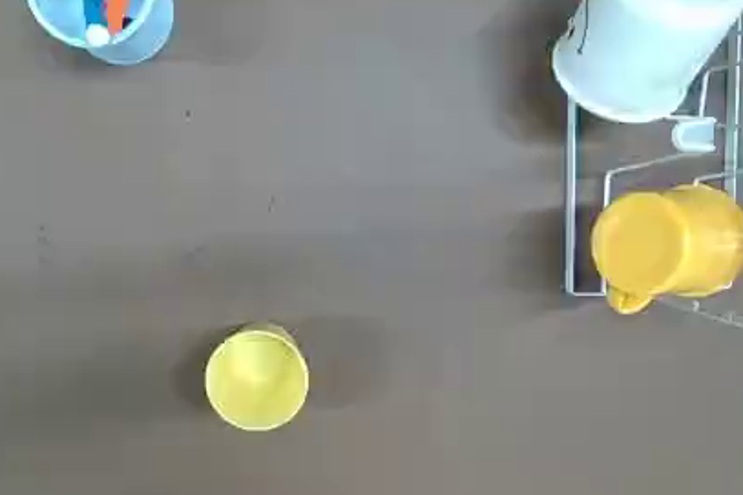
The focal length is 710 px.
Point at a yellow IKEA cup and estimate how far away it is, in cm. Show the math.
Position in the image: (681, 242)
Edges: (659, 193), (683, 295)
Span in the image = sqrt((683 - 659)**2 + (295 - 193)**2) = 105 px
Physical span ~ 6.8 cm
Depth = focal length * physical span / span in the image = 710 * 6.8 / 105 = 46.0 cm
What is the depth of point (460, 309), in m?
0.595
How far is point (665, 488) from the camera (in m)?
0.613
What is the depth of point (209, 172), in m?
0.582
